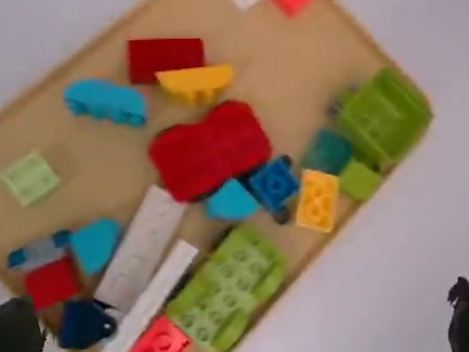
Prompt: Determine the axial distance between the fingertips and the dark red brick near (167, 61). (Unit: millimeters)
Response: 285

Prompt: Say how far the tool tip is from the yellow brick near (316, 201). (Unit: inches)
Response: 10.6

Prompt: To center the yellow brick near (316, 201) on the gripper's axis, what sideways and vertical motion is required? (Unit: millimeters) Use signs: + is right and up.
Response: 61, -114

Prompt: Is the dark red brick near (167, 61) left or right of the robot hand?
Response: left

